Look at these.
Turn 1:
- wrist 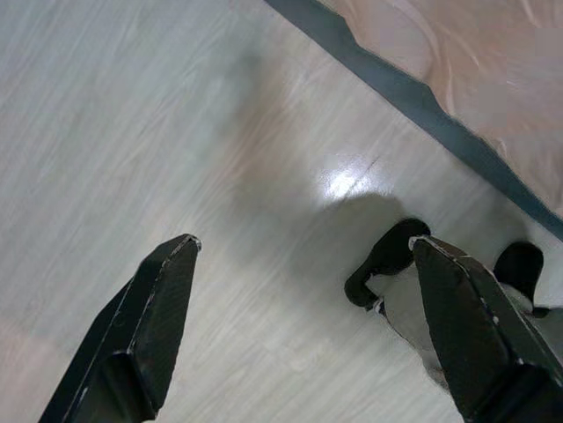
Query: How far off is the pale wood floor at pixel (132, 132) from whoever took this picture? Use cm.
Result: 67.2 cm
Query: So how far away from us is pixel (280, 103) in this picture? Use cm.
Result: 62.9 cm
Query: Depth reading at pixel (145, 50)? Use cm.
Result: 64.3 cm
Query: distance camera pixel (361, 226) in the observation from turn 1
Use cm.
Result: 64.2 cm
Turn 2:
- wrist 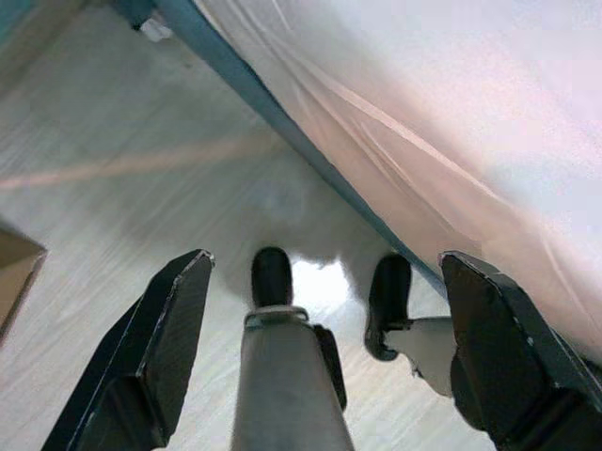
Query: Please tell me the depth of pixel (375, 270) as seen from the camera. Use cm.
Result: 66.3 cm
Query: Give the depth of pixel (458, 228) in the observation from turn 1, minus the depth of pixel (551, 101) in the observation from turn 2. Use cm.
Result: 44.0 cm
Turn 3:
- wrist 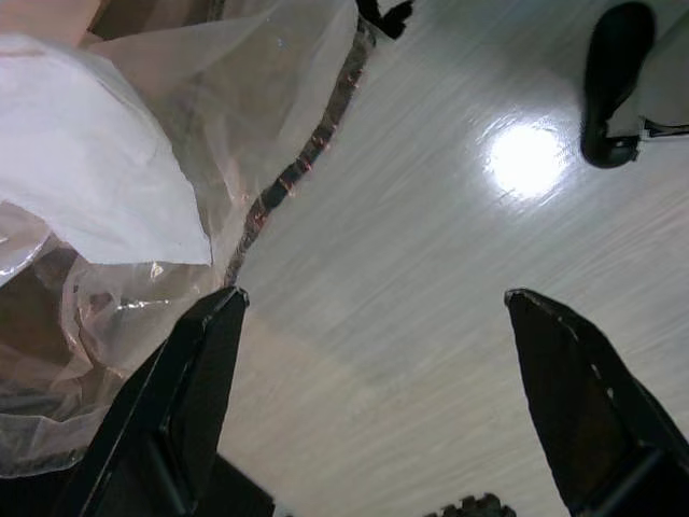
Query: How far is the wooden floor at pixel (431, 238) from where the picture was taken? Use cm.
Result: 62.0 cm
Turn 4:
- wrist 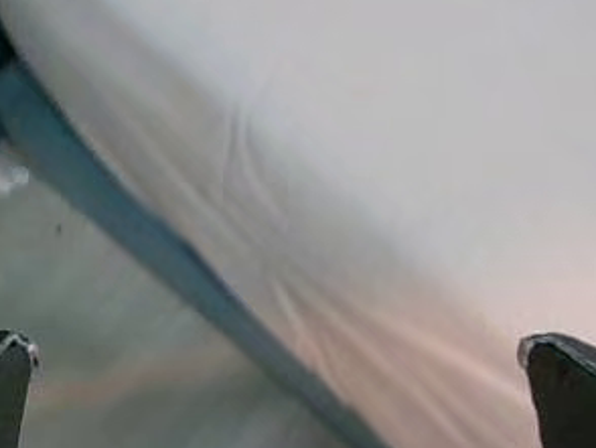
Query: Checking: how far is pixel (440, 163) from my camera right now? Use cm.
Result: 30.5 cm
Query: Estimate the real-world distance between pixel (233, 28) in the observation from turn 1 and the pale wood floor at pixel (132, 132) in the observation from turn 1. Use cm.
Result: 26.6 cm
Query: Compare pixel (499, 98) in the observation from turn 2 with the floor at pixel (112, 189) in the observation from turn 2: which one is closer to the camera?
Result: pixel (499, 98) in the observation from turn 2
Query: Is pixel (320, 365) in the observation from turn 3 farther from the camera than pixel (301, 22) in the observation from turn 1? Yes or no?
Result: yes
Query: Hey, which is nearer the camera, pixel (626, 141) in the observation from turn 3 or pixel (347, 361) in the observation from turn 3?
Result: pixel (626, 141) in the observation from turn 3
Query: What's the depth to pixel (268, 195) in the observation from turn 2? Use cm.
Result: 62.9 cm
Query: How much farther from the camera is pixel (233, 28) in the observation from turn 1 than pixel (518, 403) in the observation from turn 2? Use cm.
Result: 55.6 cm
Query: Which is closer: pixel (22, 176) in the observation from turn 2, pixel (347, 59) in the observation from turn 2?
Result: pixel (347, 59) in the observation from turn 2
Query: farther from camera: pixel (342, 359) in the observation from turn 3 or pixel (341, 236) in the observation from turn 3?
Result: pixel (342, 359) in the observation from turn 3
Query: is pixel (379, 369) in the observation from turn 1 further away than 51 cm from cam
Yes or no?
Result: yes
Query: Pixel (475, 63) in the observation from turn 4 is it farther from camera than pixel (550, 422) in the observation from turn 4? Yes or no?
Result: yes
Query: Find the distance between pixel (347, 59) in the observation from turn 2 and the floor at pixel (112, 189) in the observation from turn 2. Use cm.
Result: 51.5 cm
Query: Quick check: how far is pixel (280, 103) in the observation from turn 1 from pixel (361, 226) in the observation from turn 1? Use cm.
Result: 26.1 cm
